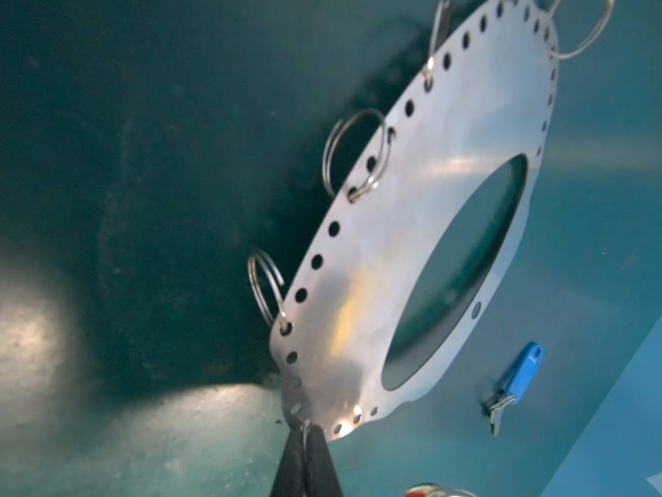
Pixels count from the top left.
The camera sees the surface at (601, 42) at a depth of 5.9 inches.
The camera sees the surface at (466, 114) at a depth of 4.3 inches.
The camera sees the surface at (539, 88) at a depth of 5.2 inches.
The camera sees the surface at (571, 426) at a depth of 16.3 inches.
